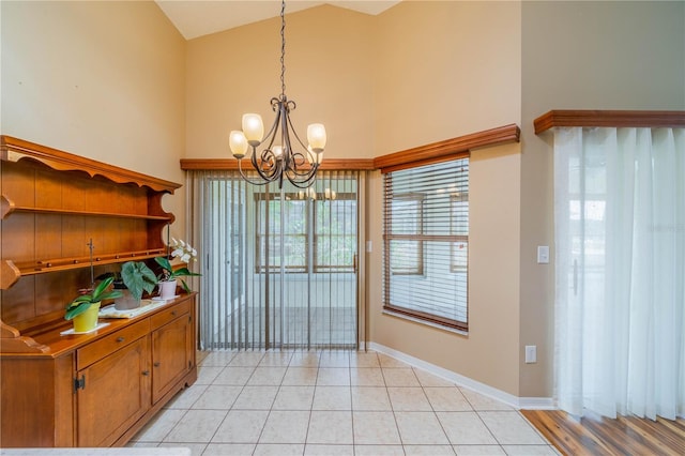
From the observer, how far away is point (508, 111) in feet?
8.05

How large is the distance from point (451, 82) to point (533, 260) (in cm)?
184

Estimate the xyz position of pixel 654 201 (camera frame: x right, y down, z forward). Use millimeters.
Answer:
(2432, -204, 2203)

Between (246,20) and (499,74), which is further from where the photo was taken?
(246,20)

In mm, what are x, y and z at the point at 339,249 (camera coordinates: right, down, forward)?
(-33, 272, 3504)

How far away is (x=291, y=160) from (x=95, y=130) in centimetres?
163

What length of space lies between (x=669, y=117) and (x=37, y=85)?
4.42 meters

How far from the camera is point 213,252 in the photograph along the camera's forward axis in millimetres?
3451

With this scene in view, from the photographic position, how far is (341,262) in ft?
11.5

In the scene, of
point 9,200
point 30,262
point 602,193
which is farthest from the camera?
point 602,193

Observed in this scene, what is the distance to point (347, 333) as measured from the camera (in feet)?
11.6

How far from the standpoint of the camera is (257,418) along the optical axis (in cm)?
226

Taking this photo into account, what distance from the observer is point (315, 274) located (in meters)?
3.50

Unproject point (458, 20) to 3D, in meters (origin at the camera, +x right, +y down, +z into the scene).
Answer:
(1.13, -2.02, 2.75)

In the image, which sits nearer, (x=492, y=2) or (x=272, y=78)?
(x=492, y=2)

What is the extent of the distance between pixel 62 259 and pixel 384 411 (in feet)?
8.41

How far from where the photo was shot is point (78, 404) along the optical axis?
1.56m

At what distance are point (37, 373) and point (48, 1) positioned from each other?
232cm

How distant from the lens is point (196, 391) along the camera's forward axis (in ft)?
8.61

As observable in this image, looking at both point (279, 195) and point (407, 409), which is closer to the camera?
point (407, 409)

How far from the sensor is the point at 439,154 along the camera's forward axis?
112 inches

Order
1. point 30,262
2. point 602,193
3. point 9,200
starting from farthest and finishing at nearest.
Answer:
1. point 602,193
2. point 30,262
3. point 9,200

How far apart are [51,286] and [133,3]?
2.57m
